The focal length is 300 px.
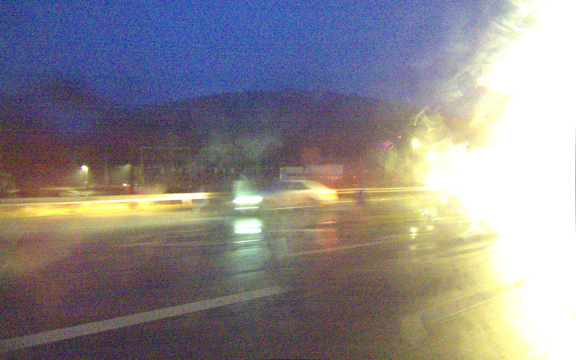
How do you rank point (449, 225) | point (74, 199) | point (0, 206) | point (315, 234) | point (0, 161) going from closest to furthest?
1. point (315, 234)
2. point (449, 225)
3. point (74, 199)
4. point (0, 206)
5. point (0, 161)

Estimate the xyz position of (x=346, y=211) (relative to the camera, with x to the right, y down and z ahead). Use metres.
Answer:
(2.03, 0.99, 10.59)

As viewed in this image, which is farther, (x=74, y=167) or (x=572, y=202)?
(x=74, y=167)

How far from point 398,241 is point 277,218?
473 centimetres

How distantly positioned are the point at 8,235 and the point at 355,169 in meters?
10.2

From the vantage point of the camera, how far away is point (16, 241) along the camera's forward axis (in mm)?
6912

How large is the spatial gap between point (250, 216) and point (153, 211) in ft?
16.8

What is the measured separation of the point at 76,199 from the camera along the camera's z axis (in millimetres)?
12587

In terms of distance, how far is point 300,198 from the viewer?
13417 millimetres

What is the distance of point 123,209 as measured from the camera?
13.5 m

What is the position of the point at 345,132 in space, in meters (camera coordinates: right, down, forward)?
(1.96, -1.70, 10.53)

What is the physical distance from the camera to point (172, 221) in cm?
1002

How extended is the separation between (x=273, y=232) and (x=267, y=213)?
429cm

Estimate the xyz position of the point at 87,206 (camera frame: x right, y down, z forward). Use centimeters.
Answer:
(-906, 105, 1323)

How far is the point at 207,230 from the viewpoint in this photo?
843 centimetres

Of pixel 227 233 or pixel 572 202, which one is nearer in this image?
pixel 227 233

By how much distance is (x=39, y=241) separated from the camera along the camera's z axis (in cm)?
698

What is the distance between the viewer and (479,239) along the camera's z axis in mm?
7516

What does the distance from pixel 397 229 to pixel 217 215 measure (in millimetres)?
6624

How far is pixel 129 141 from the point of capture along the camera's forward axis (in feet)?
116

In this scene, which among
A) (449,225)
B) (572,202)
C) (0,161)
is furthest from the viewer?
(0,161)

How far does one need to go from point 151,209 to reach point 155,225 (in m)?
5.51
